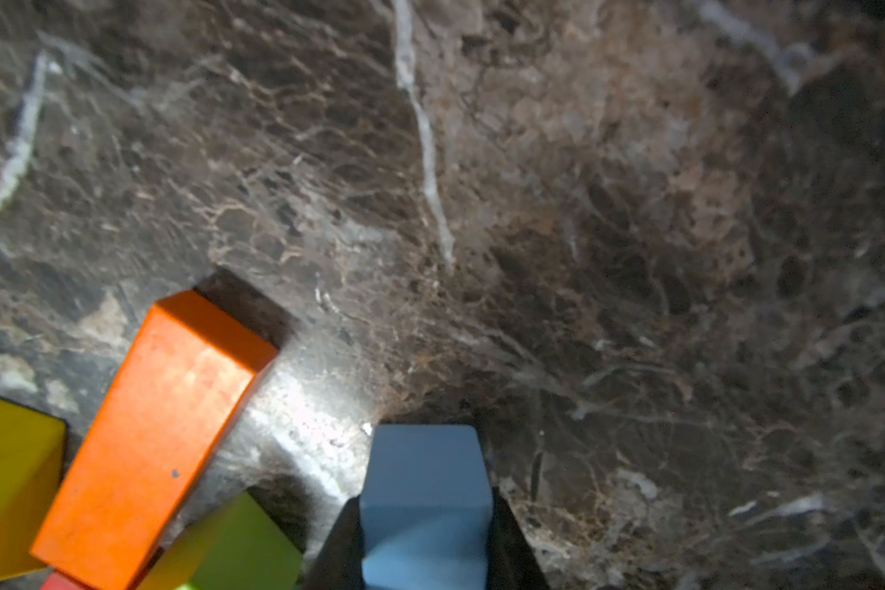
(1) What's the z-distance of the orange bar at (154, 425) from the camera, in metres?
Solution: I'd estimate 0.091 m.
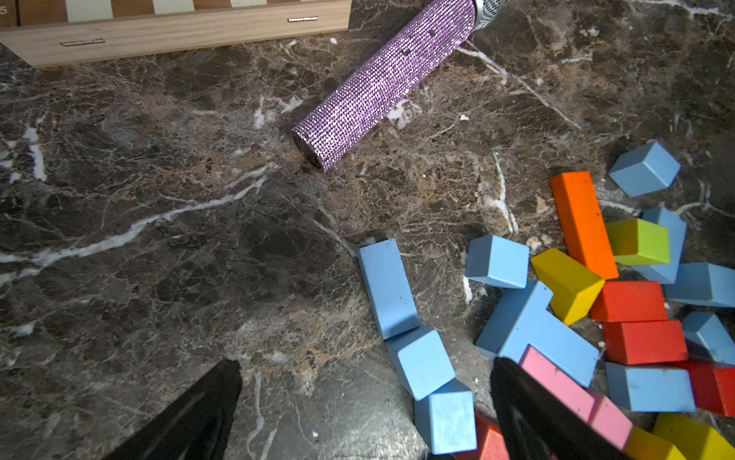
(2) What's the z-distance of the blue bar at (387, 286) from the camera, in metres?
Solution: I'd estimate 0.181 m.
